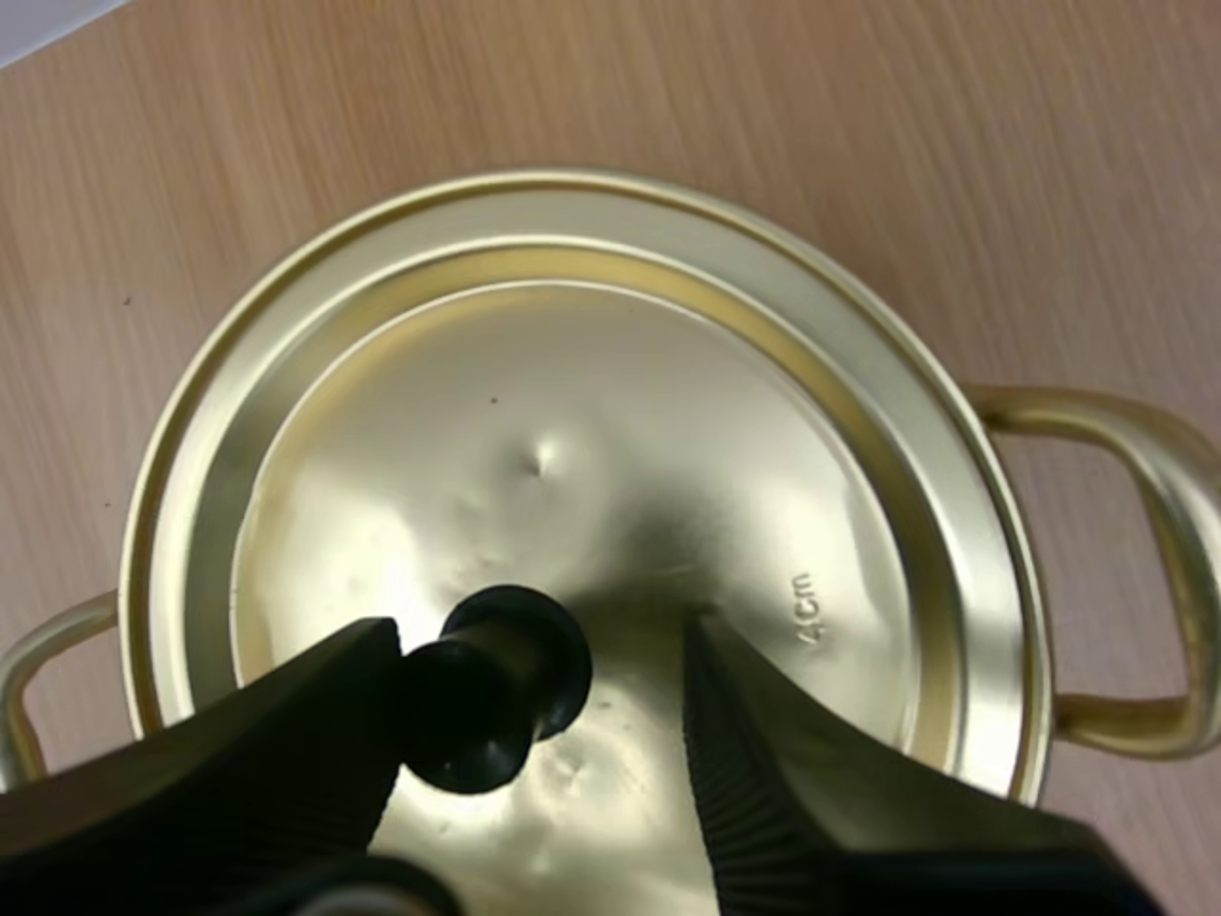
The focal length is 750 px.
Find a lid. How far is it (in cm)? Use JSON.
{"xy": [596, 390], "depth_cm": 13.3}
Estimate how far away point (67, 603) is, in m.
0.250
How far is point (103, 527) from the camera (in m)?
0.242
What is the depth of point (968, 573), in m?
0.109
